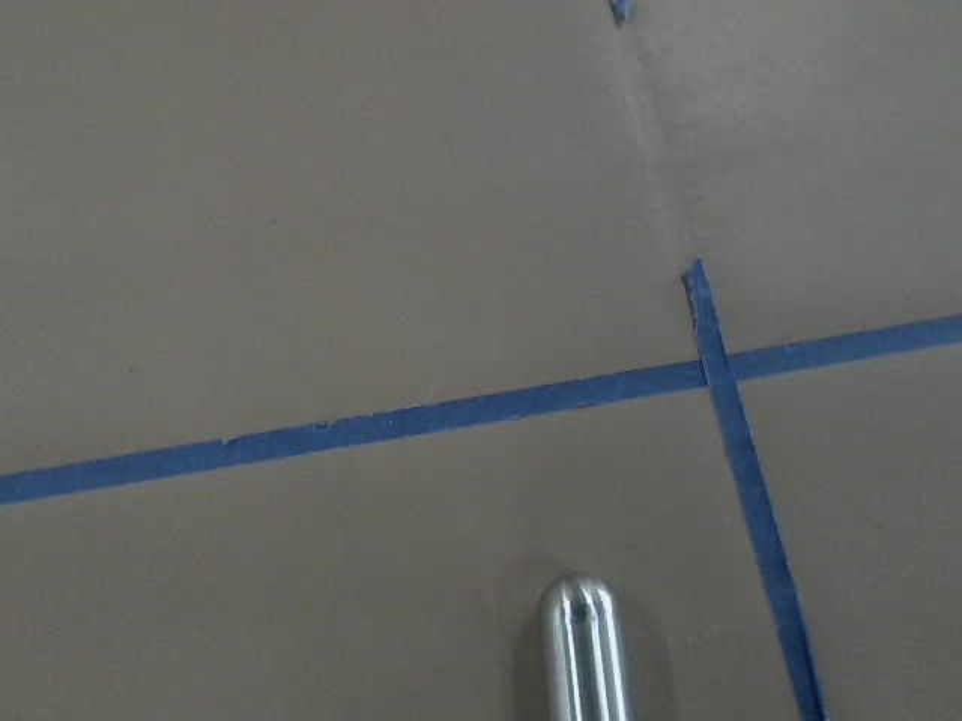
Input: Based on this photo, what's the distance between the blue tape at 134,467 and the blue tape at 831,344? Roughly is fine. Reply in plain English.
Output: My estimate is 24 centimeters.
